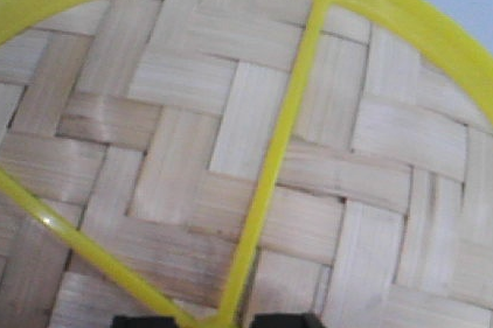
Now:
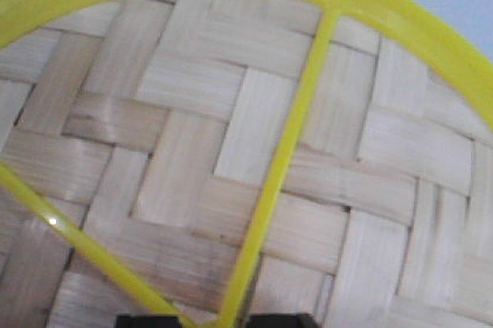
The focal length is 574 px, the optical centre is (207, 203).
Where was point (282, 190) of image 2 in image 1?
[277, 184]
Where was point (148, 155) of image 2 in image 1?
[143, 154]
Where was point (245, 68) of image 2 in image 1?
[237, 62]
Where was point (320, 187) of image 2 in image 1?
[315, 179]
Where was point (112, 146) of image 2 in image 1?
[107, 146]
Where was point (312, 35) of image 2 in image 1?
[303, 26]
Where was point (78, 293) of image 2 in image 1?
[79, 293]
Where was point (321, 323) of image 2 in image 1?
[320, 315]
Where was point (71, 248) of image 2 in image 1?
[70, 248]
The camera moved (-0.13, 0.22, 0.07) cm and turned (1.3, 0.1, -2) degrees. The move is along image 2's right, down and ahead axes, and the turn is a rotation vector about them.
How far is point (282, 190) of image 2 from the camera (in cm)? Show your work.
In image 1: (277, 184)
Lens distortion: small
With the camera's turn undone = (277, 184) rotated by (-1.3, -0.1, 2) degrees = (276, 199)
Disparity in y = 199 - 190 = 9 px, too small to triangulate
Depth by eye ~ 13.9 cm
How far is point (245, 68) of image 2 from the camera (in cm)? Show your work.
In image 1: (237, 62)
Lens distortion: small
With the camera's turn undone = (237, 62) rotated by (-1.3, -0.1, 2) degrees = (240, 77)
Disparity in y = 77 - 68 = 9 px, too small to triangulate
Depth by eye ~ 14.8 cm
